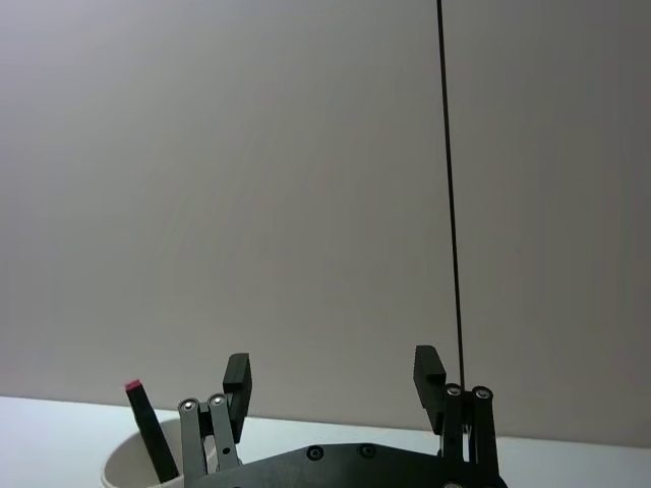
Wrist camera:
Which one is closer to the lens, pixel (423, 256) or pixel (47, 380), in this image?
pixel (423, 256)
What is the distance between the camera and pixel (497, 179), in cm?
38.6
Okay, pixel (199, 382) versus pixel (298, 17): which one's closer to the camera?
pixel (298, 17)
